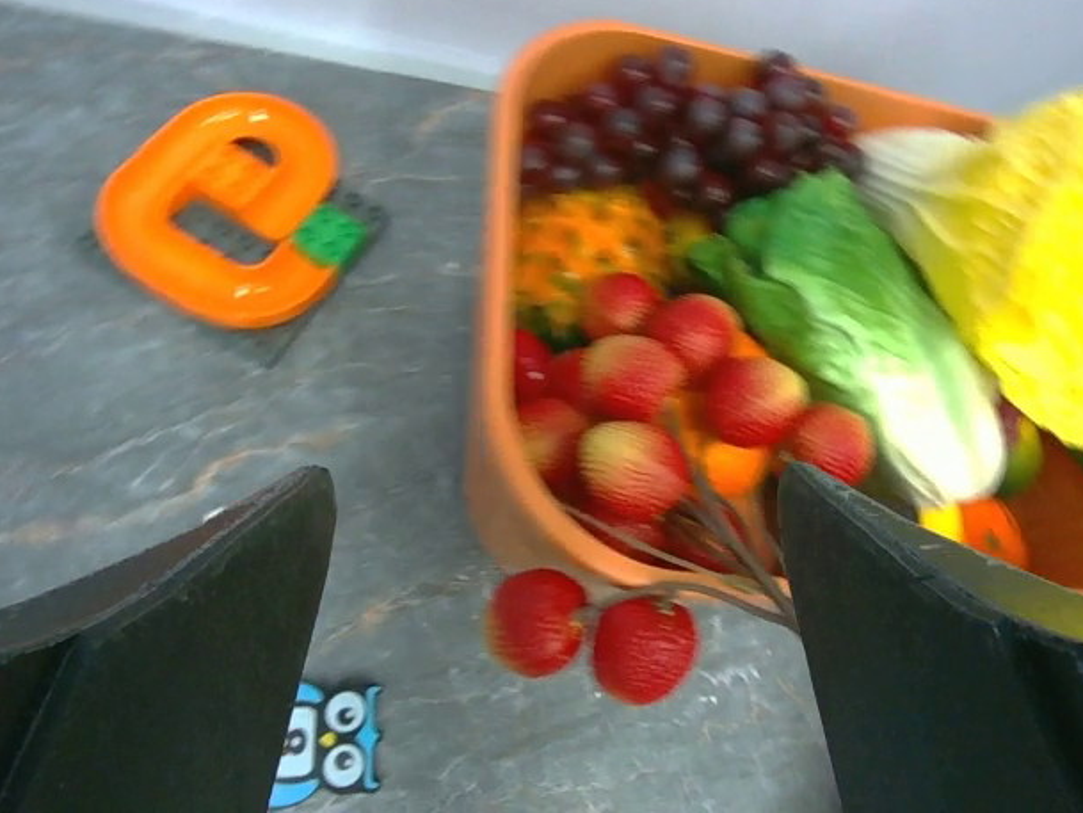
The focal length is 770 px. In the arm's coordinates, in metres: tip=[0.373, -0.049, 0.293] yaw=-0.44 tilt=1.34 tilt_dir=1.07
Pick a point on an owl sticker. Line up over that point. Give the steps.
Owl sticker: pixel (333, 733)
Spot straight below the gripper: (407, 657)
Gap right in the picture ≈ -0.033 m
Gap up in the picture ≈ -0.036 m
Picture right, in the arm's axes = (cos(yaw), sin(yaw)) = (cos(-0.44), sin(-0.44)) = (0.905, -0.426)
Picture up, in the arm's axes = (-sin(yaw), cos(yaw)) = (0.426, 0.905)
Move = gap right · picture right + gap up · picture up = -0.033 · (0.905, -0.426) + (-0.036) · (0.426, 0.905) = (-0.045, -0.019) m
Target = tip + move = (0.373, -0.049) + (-0.045, -0.019) = (0.328, -0.068) m
Distance to move = √((-0.045)² + (-0.019)²) = 0.049 m
Already lined up (within 0.02 m)? 0.049 ≥ 0.02, so no
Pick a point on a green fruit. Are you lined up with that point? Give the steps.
Green fruit: pixel (1030, 447)
Spot straight below the gripper: (407, 657)
Gap right in the picture ≈ 0.338 m
Gap up in the picture ≈ 0.114 m
Picture right, in the arm's axes = (cos(yaw), sin(yaw)) = (cos(-0.44), sin(-0.44)) = (0.905, -0.426)
Picture up, in the arm's axes = (-sin(yaw), cos(yaw)) = (0.426, 0.905)
Move = gap right · picture right + gap up · picture up = 0.338 · (0.905, -0.426) + 0.114 · (0.426, 0.905) = (0.354, -0.041) m
Target = tip + move = (0.373, -0.049) + (0.354, -0.041) = (0.727, -0.090) m
Distance to move = √(0.354² + (-0.041)²) = 0.356 m
Lined up (within 0.02 m)? 0.356 ≥ 0.02, so no
